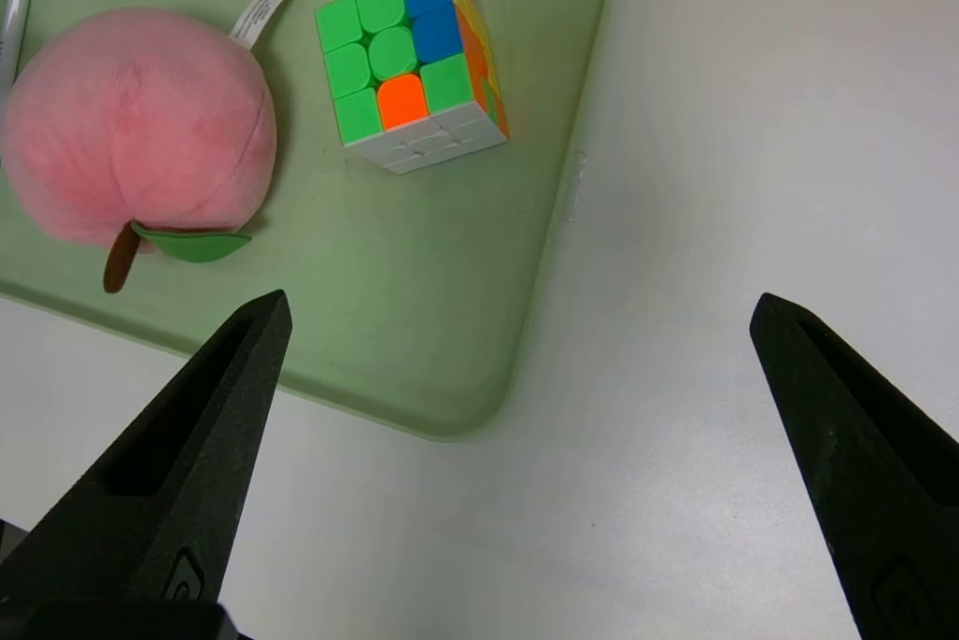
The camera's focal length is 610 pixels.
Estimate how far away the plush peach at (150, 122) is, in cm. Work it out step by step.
Physical size ≈ 10.8 cm
Edges: (1, 141), (273, 108)
Apparent size = √((273 - 1)² + (141 - 108)²) = 274 px
Distance from the camera = focal length · physical size / apparent size = 610 · 10.8 / 274 = 24.0 cm
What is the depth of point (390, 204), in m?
0.287
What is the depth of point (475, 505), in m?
0.283
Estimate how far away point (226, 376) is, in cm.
9.6
